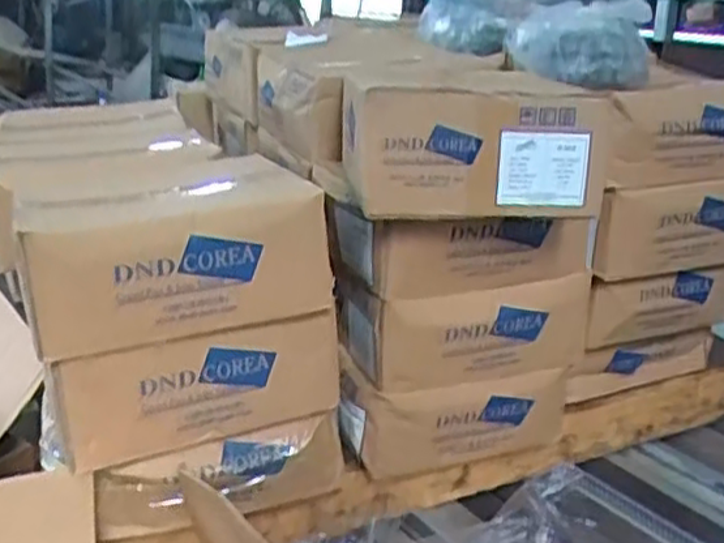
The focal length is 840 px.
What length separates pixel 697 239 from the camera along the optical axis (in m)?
1.20

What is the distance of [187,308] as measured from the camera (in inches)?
33.66

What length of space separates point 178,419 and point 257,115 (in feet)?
1.97

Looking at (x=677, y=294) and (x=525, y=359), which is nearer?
(x=525, y=359)

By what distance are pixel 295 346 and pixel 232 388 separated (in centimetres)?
8.1

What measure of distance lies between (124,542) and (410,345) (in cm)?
39.4

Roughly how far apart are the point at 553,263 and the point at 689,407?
51.7 cm

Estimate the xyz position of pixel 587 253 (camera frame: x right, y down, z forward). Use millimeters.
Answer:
(292, -23, 1073)

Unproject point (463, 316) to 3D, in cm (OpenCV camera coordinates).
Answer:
(12.8, 5.7, 105.2)

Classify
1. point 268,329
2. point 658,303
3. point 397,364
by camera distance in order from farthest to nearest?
point 658,303, point 397,364, point 268,329

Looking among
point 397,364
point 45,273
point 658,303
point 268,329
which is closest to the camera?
point 45,273

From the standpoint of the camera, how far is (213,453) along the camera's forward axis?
3.071 ft

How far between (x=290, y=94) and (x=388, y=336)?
0.42m

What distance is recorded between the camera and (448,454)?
112.7 centimetres

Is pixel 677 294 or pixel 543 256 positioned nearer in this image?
pixel 543 256

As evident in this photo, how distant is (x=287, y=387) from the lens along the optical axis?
0.95 metres

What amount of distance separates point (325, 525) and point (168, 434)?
0.30m

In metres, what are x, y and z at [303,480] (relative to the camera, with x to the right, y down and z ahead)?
(-0.070, 0.252, 1.011)

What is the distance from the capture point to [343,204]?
38.92 inches

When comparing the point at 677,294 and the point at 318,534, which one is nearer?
the point at 318,534

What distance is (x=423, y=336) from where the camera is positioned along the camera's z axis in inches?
40.37

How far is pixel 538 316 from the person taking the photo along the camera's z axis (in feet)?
3.52

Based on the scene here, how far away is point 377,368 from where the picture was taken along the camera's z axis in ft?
3.40
